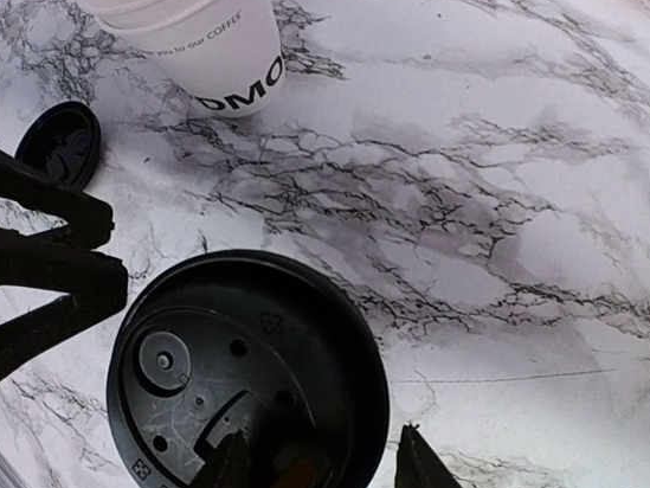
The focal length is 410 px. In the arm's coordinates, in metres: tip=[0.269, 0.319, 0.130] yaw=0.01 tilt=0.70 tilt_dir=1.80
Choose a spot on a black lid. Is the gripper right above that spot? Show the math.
Black lid: pixel (59, 145)
Spot straight below the gripper: (321, 452)
Offset right in the picture ≈ -0.231 m
Offset up in the picture ≈ 0.173 m
Picture right, in the arm's axes = (cos(yaw), sin(yaw)) = (cos(0.01), sin(0.01)) = (1.000, 0.010)
Picture up, in the arm's axes = (-sin(yaw), cos(yaw)) = (-0.010, 1.000)
Move = offset right * picture right + offset up * picture up = -0.231 * (1.000, 0.010) + 0.173 * (-0.010, 1.000) = (-0.233, 0.171) m
Target = tip + move = (0.269, 0.319) + (-0.233, 0.171) = (0.036, 0.490) m
Distance to move = sqrt((-0.233)^2 + 0.171^2) = 0.289 m
Lined up (within 0.02 m)? 0.289 >= 0.02, so no
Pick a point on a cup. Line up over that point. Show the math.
Cup: pixel (204, 24)
Spot straight below the gripper: (321, 452)
Offset right in the picture ≈ -0.052 m
Offset up in the picture ≈ 0.159 m
Picture right, in the arm's axes = (cos(yaw), sin(yaw)) = (cos(0.01), sin(0.01)) = (1.000, 0.010)
Picture up, in the arm's axes = (-sin(yaw), cos(yaw)) = (-0.010, 1.000)
Move = offset right * picture right + offset up * picture up = -0.052 * (1.000, 0.010) + 0.159 * (-0.010, 1.000) = (-0.054, 0.158) m
Target = tip + move = (0.269, 0.319) + (-0.054, 0.158) = (0.215, 0.477) m
Distance to move = sqrt((-0.054)^2 + 0.158^2) = 0.167 m
Lined up already (within 0.02 m)? 0.167 >= 0.02, so no
